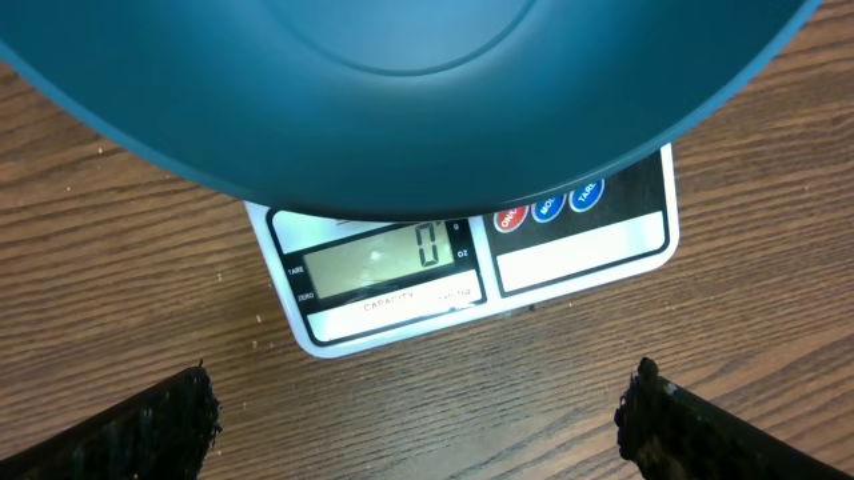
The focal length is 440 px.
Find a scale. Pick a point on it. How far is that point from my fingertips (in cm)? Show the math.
Where the fingertips would meet: at (424, 394), depth: about 9.5 cm
Scale: at (380, 282), depth: about 16.0 cm
Forward = object depth - fingertip depth = 16.0 - 9.5 = 6.5 cm
Right of the fingertips: about -1.7 cm
Down from the fingertips: about -1.9 cm
Straight-line distance = sqrt(forward^2 + right^2 + down^2) = sqrt(6.5^2 + (-1.7)^2 + (-1.9)^2) = 7.0 cm
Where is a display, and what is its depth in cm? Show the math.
Location: (402, 252)
Opposite edges: (312, 277), (448, 239)
Size in pixels = sqrt((448 - 312)^2 + (277 - 239)^2) = 141 px
Real size: about 5.1 cm
Depth = focal length * real size / size in pixels = 440 * 5.1 / 141 = 15.9 cm
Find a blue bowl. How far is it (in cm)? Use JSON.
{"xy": [344, 108], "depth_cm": 12.9}
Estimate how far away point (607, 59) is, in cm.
11.0
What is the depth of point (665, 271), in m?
0.183
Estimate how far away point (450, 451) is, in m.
0.188
